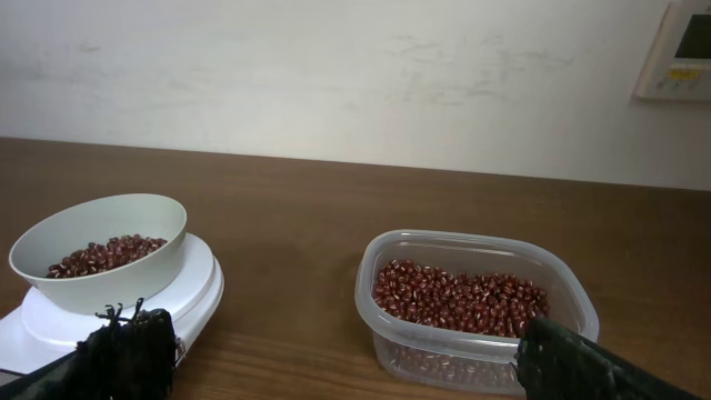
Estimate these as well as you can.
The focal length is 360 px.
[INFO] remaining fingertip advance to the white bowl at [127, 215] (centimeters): 22.6
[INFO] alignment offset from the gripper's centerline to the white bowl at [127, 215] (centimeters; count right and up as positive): (-21.3, -8.2)
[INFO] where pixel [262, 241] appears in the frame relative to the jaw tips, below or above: above
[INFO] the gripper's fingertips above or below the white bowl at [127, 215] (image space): below
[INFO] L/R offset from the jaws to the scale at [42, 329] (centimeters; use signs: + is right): -22.7
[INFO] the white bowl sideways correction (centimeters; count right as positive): -21.3
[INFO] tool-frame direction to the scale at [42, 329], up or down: down
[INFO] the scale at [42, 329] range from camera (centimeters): 26.1
